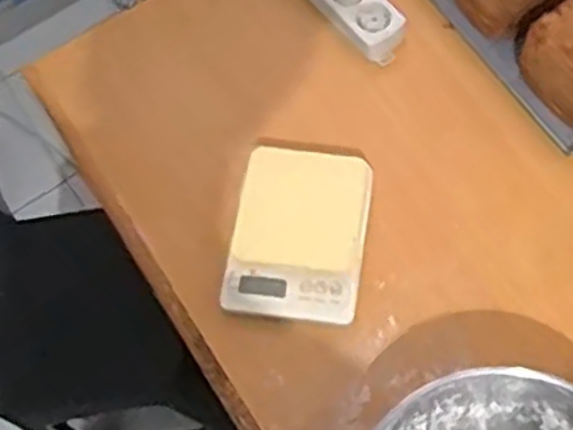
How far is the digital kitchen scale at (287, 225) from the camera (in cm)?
76.9
